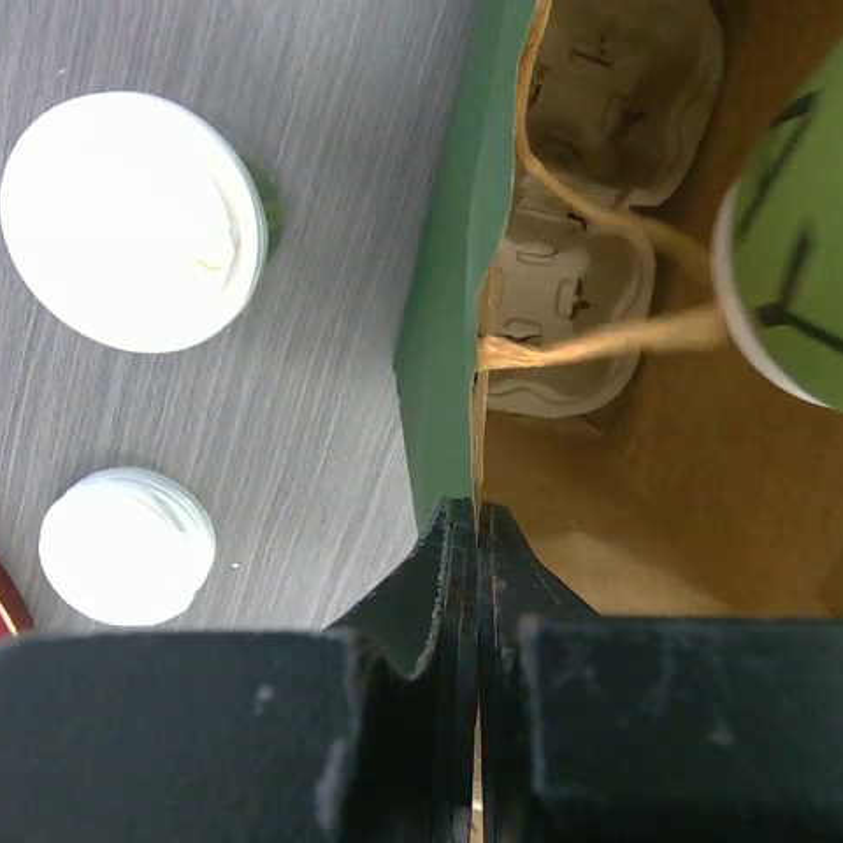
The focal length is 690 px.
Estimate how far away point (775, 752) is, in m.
0.030
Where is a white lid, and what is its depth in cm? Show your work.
Pixel: (130, 209)
Opposite edges: (47, 307), (218, 135)
Apparent size = √((218 − 47)² + (307 − 135)²) = 243 px
True size ≈ 8.8 cm
Distance from the camera = focal length × true size / apparent size = 690 × 8.8 / 243 = 25.0 cm
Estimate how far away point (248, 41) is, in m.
0.322
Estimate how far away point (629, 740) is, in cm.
3.1
